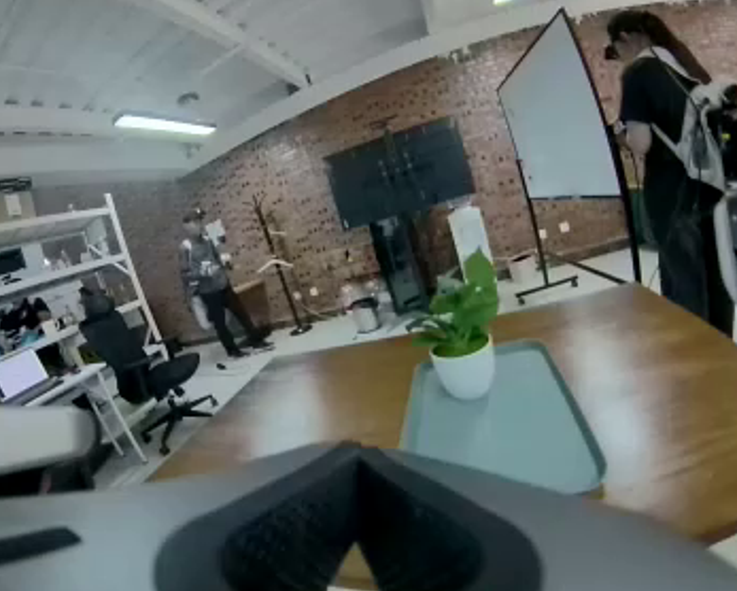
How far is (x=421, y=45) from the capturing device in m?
2.906

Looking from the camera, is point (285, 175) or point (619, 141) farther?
point (285, 175)

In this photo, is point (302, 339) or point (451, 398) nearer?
point (451, 398)

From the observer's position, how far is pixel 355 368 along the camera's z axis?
746 mm

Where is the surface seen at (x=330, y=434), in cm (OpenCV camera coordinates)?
(-6.6, 24.4, 53.7)

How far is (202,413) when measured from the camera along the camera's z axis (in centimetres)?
233.4

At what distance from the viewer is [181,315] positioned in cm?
475.8

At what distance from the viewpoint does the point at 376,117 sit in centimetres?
326.1

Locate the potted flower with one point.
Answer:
(459,326)

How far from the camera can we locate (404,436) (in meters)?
0.439

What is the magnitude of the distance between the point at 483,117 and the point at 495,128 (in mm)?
175

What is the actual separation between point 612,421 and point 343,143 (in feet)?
12.071

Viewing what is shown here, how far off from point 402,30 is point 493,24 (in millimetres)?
1000

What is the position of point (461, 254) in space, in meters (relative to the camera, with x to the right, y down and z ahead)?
(0.901, -0.393, 3.006)

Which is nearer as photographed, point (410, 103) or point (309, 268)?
point (410, 103)

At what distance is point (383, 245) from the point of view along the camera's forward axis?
10.425 ft

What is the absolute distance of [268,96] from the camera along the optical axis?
3.487 m

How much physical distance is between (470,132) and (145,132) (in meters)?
3.793

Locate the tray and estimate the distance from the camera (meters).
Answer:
(521, 426), 0.408 meters
